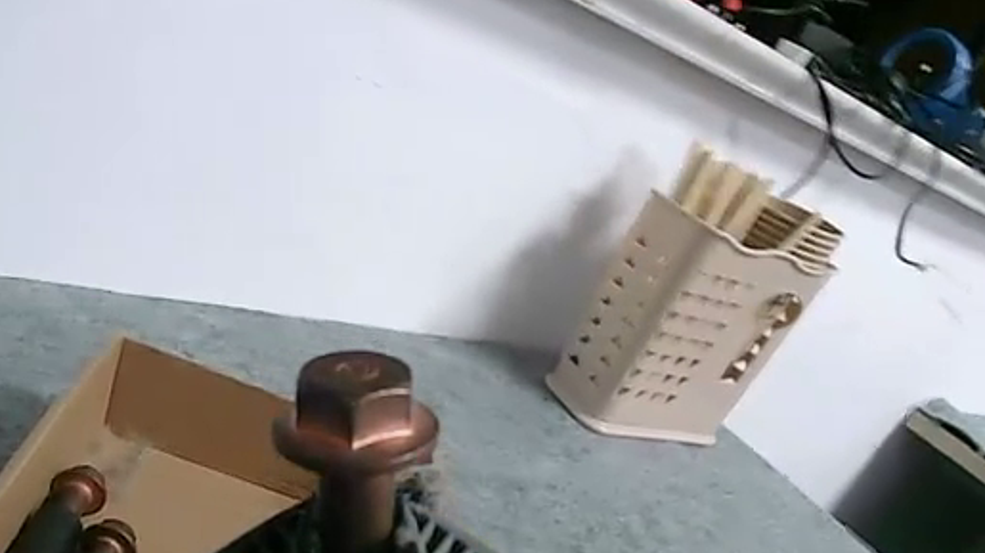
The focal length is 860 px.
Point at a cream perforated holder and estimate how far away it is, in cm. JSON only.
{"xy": [702, 320], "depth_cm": 62.2}
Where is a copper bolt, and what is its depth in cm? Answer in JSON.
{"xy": [358, 429], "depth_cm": 11.2}
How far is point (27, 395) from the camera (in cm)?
41.2
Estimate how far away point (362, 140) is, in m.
0.55
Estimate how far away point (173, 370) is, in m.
0.39
